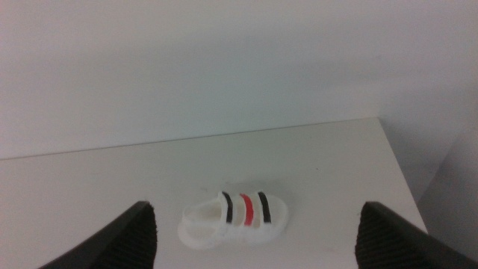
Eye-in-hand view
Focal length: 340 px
In the approach direction, what's the distance between the fingertips and the point at (235, 217) in cm?

23.5 centimetres.

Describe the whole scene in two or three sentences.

A small white item with black and red stripes, which looks like a folded sock, lies on a plain grey surface. Behind the surface is a pale, bare wall. Two dark, blurry gripper fingers reach in from the bottom of the photo.

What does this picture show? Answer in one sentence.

It shows a white item with black and red stripes lying on a grey surface in front of a gripper.

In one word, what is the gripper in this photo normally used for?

Grasping

